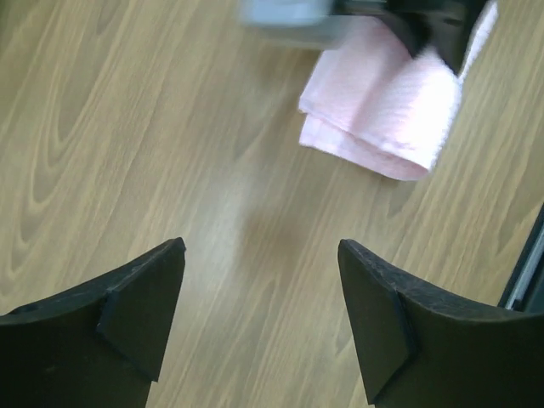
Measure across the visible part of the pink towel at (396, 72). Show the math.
True size ≈ 10.1 cm
Edge pixels: (338, 48), (460, 99)
Apparent size = sqrt((460 - 338)^2 + (99 - 48)^2) = 132 px
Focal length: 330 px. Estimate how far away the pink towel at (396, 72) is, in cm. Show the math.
Distance from the camera = focal length * true size / apparent size = 330 * 10.1 / 132 = 25.2 cm
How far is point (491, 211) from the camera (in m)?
0.268
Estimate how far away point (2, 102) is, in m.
0.280
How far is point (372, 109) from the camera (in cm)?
24.4
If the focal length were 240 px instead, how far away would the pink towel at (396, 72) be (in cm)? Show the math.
Distance from the camera = focal length * true size / apparent size = 240 * 10.1 / 132 = 18.4 cm
